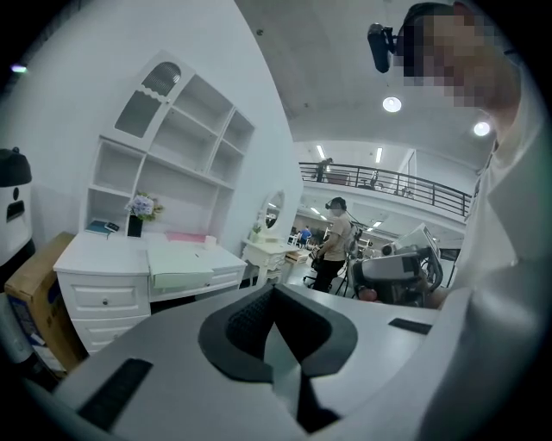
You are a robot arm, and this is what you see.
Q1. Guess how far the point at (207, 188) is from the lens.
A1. ~109 centimeters

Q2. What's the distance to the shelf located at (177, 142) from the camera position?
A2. ~76 centimeters

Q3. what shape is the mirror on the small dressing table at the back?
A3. oval

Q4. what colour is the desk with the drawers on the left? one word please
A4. white

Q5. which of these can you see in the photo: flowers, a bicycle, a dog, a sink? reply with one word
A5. flowers

